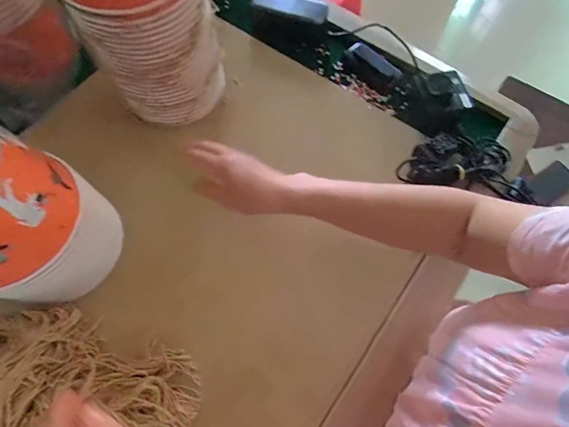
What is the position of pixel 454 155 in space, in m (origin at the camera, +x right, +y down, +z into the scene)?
(0.248, -0.085, 0.521)

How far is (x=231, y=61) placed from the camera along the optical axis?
606 millimetres

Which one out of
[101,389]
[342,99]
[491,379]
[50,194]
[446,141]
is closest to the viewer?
[491,379]

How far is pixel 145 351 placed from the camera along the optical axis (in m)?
0.431

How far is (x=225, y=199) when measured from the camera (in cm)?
40.5

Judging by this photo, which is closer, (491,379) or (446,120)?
(491,379)

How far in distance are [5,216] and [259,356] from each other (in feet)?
1.079

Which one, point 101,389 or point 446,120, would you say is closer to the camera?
point 101,389

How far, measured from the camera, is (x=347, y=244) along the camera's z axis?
1.515 feet

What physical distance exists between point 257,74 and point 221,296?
14.97 inches

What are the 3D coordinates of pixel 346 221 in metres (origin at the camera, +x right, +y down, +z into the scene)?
(0.070, 0.010, 0.404)

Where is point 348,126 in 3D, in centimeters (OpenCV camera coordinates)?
(11.4, -15.4, 63.3)

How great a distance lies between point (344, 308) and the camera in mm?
476

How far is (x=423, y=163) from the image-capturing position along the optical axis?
1.663ft

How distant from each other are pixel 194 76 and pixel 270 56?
181 mm

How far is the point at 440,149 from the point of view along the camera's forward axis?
1.684 feet

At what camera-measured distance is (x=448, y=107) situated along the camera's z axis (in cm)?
55.3

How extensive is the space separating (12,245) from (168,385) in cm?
22.3

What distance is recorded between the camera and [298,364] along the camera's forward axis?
0.475 meters

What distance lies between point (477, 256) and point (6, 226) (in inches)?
17.67

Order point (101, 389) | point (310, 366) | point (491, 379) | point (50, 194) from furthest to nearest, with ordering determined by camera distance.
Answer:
point (310, 366) > point (101, 389) > point (50, 194) > point (491, 379)

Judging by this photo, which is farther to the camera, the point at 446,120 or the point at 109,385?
the point at 446,120

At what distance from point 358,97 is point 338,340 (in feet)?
1.283
